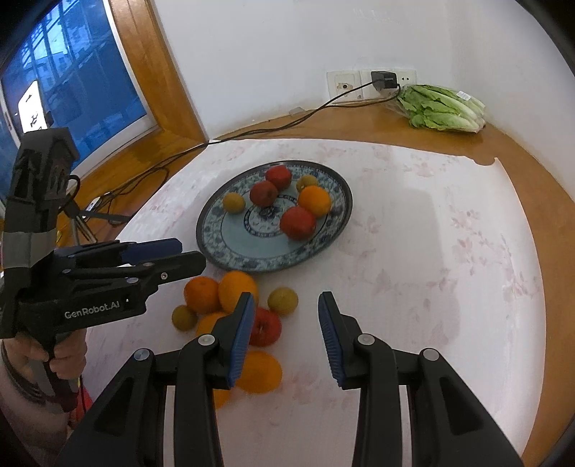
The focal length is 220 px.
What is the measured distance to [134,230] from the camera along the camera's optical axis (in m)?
0.308

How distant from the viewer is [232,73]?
0.391m

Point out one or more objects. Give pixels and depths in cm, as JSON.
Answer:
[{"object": "wooden corner ledge", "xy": [359, 126], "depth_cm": 37.9}, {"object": "plate", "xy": [338, 216], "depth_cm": 21.7}]

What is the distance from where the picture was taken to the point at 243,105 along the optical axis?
0.460 metres

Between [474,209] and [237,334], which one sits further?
[474,209]

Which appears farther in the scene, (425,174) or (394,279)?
(425,174)

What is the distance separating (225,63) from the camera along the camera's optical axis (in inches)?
14.48

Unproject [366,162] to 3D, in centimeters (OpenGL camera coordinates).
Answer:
(11.2, 11.2, -28.6)

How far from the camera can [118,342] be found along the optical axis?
7.14 inches

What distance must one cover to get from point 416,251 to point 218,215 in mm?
225

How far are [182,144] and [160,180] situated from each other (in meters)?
0.124

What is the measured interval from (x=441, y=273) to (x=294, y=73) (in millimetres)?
513

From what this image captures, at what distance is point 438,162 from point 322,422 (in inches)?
13.49

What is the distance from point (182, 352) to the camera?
0.066 metres

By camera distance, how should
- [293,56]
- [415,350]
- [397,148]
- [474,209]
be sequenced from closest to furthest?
[415,350] → [474,209] → [397,148] → [293,56]

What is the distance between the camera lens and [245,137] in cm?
45.0

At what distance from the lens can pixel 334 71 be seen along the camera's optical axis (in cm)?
41.5

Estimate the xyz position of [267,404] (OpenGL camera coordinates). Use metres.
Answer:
(-0.015, -0.120, -0.130)
